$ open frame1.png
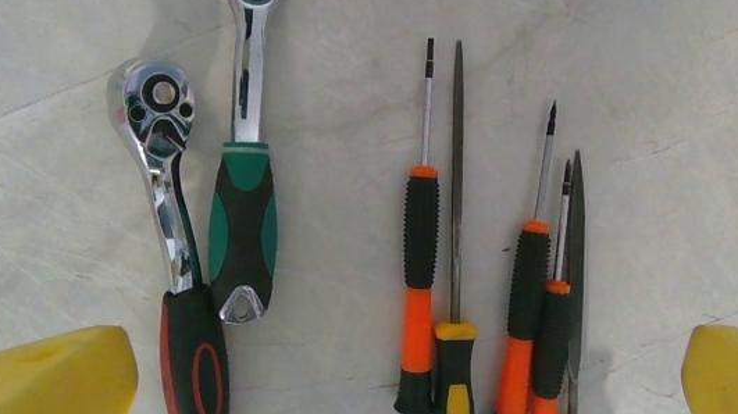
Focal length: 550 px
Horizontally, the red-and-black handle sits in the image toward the left.
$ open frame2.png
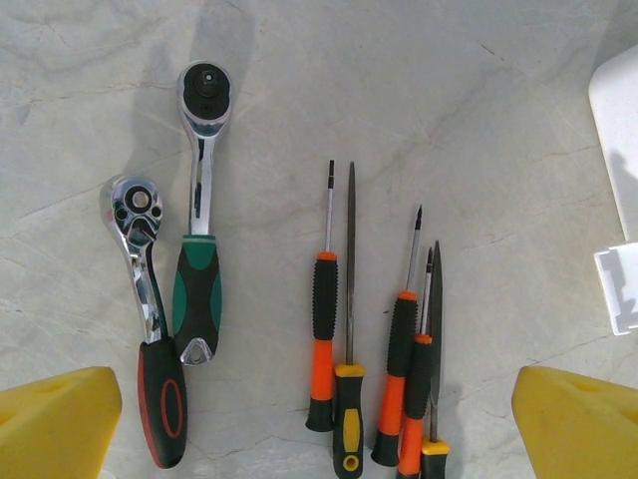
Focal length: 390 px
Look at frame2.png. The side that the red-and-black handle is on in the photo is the left.
